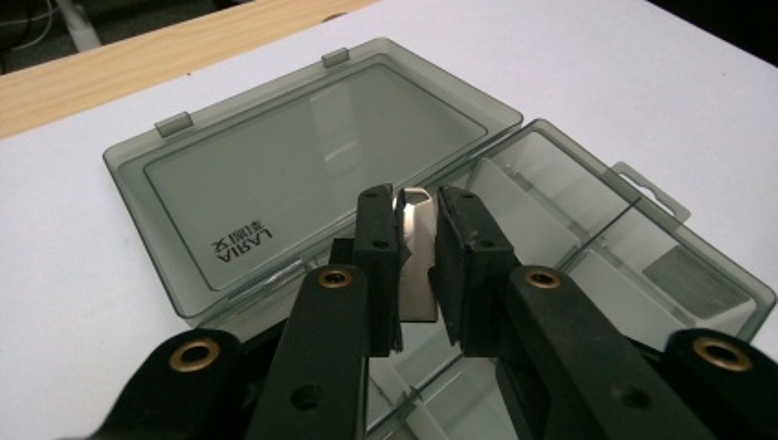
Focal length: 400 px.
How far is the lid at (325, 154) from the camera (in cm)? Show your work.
True size ≈ 20.2 cm
Endpoints: (143, 240), (470, 86)
Apparent size = sqrt((470 - 143)^2 + (240 - 86)^2) = 361 px
Depth = focal length * true size / apparent size = 400 * 20.2 / 361 = 22.4 cm
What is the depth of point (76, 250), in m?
0.195
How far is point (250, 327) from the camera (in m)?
0.181
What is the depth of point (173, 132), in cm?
23.3
